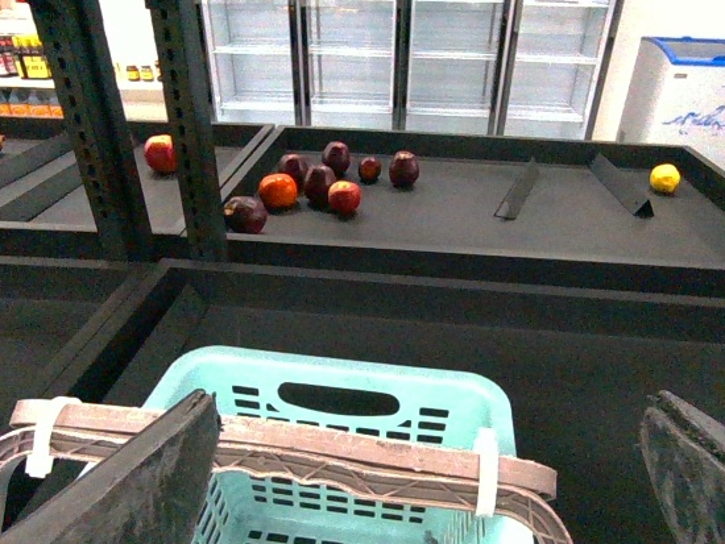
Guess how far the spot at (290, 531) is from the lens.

50.7 centimetres

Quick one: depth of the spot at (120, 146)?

82.7 centimetres

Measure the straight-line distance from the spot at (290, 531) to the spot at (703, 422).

49.9 centimetres

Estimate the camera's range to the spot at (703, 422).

8.3 centimetres

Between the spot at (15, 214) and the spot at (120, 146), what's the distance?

53.5 centimetres

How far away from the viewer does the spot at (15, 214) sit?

118.2 centimetres

